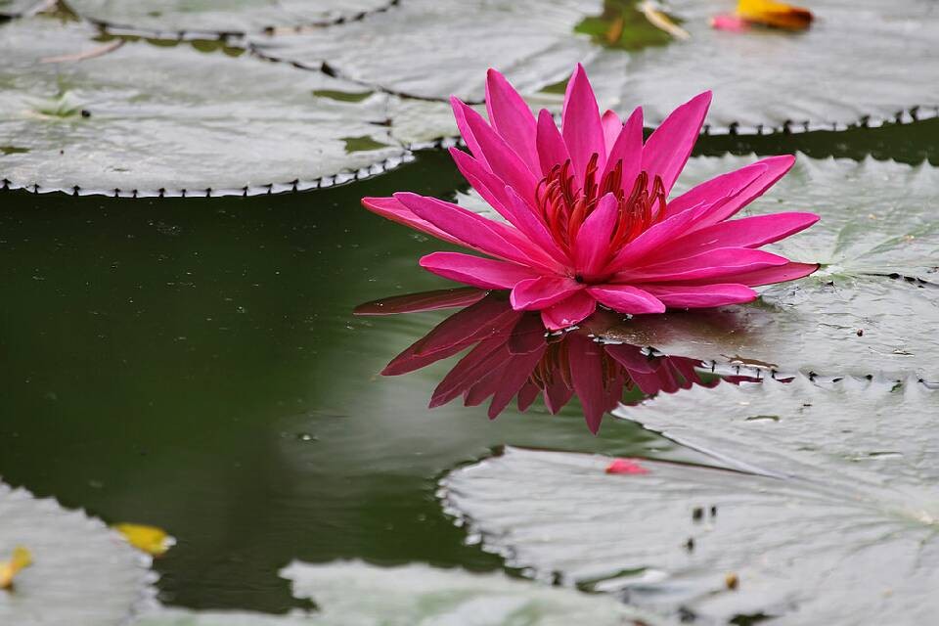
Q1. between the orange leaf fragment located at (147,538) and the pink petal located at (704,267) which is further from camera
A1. the pink petal

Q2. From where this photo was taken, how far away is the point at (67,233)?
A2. ~767 mm

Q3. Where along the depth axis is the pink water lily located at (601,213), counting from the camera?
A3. ~676 mm

